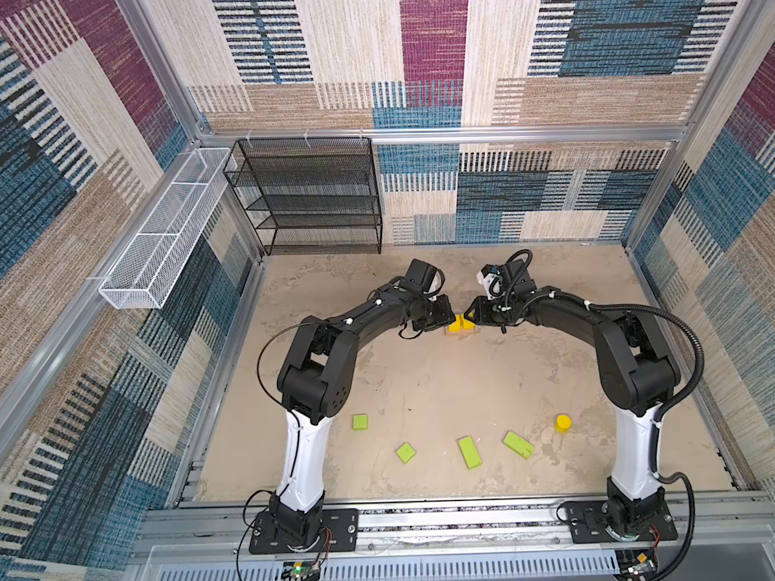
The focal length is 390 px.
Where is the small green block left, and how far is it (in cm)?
(360, 422), 87.3 cm
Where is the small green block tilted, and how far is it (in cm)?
(405, 452), 83.4 cm
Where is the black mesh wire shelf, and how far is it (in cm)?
(300, 195), 112.2 cm
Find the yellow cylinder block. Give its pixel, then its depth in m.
(564, 422), 0.861 m
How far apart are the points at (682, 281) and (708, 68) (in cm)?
50.1
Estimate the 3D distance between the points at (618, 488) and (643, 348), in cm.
25.6
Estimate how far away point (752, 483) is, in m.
0.823
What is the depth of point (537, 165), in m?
1.061
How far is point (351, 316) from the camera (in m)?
0.624
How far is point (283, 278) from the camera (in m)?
1.158
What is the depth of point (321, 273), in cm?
117.6
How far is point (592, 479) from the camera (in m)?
0.810
